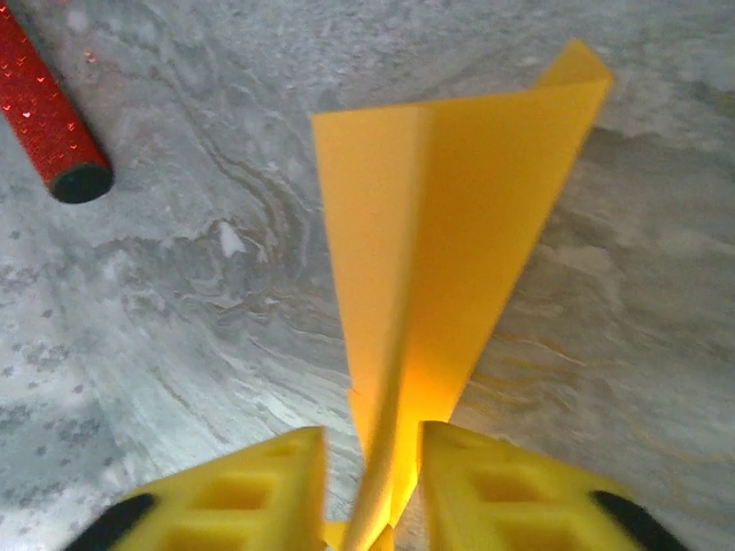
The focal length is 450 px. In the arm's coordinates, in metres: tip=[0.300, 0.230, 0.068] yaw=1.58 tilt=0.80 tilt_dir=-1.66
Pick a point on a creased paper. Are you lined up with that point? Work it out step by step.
Creased paper: at (448, 230)
Where the gripper would land if lowered straight down: (506, 350)
Gap right in the picture ≈ -0.011 m
Gap up in the picture ≈ 0.037 m
Picture right, in the arm's axes = (cos(yaw), sin(yaw)) = (cos(1.58), sin(1.58)) = (-0.009, 1.000)
Picture up, in the arm's axes = (-sin(yaw), cos(yaw)) = (-1.000, -0.009)
Move = gap right * picture right + gap up * picture up = -0.011 * (-0.009, 1.000) + 0.037 * (-1.000, -0.009) = (-0.037, -0.011) m
Goal = tip + move = (0.300, 0.230) + (-0.037, -0.011) = (0.263, 0.219) m
Distance to move = sqrt((-0.037)^2 + (-0.011)^2) = 0.039 m
Lined up (within 0.02 m)? 0.039 >= 0.02, so no
